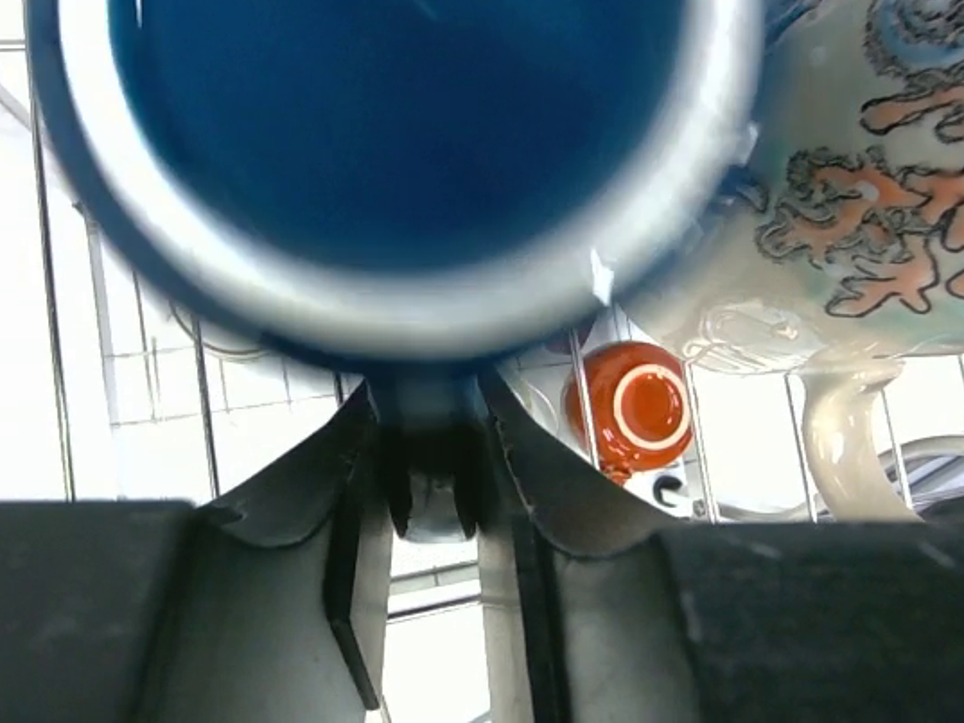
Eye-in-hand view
<question>Once the picture is rotated 180 degrees, which would have the larger top-origin y pixel value, the printed mug at (848,264) or the navy mug at (377,108)?</question>
<answer>the navy mug</answer>
<question>In the picture, if the printed mug at (848,264) slid a little to the right, would the sideways gap between the printed mug at (848,264) and the navy mug at (377,108) widen?</question>
<answer>yes</answer>
<question>Is a small rightward camera yaw a good way to centre the printed mug at (848,264)?</question>
<answer>yes</answer>
